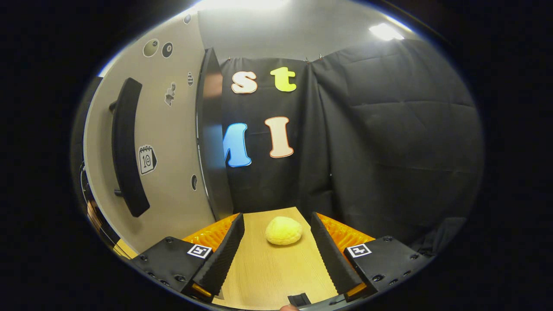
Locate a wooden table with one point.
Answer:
(267, 272)

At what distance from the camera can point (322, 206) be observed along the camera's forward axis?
92.7cm

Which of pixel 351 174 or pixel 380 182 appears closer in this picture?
pixel 380 182

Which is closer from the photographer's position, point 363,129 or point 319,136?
point 363,129

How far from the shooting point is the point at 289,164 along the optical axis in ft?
3.06

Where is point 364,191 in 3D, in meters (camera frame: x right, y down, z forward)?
(0.537, 0.226, 0.709)

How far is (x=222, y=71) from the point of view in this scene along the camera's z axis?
30.53 inches

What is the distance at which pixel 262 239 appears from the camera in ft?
1.73

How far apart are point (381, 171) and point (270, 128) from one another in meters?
0.76

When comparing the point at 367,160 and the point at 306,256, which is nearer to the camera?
the point at 306,256

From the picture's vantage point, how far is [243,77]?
82.7cm

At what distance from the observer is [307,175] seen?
935 millimetres

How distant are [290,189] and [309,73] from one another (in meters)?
1.06

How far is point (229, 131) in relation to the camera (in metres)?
0.80

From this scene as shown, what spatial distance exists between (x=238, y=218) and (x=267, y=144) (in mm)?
773

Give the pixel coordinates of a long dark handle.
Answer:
(126, 147)

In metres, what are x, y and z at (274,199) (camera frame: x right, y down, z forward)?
(-0.022, 0.323, 0.923)

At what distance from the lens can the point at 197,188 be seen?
0.30 m

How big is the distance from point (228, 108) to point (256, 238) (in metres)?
0.87
